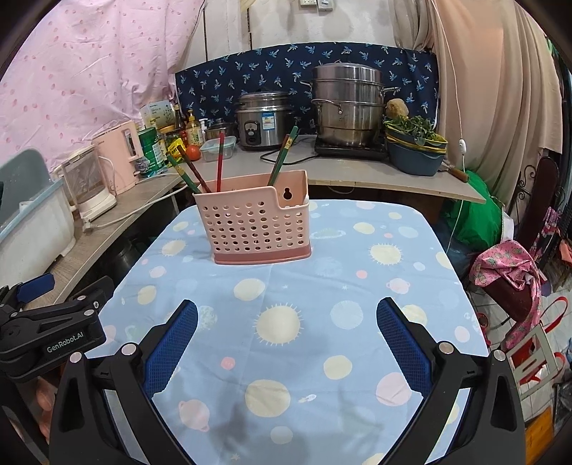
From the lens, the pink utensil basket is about 35.7 centimetres away.
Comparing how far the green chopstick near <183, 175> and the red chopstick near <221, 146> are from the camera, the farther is the red chopstick.
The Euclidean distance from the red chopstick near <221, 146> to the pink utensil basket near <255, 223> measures 15.1 centimetres.
